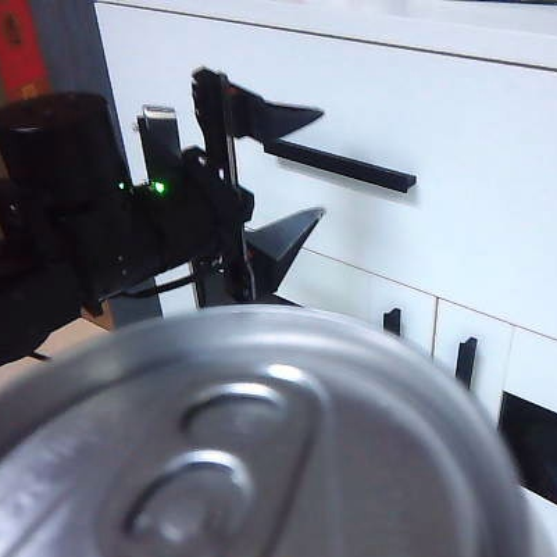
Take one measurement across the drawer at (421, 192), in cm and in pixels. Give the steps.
Real size ≈ 18.9 cm
Endpoints: (406, 283), (444, 56)
Size in pixels = √((444 − 406)² + (283 − 56)²) = 230 px
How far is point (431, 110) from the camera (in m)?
0.461
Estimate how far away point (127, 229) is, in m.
0.363
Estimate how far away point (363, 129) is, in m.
0.506
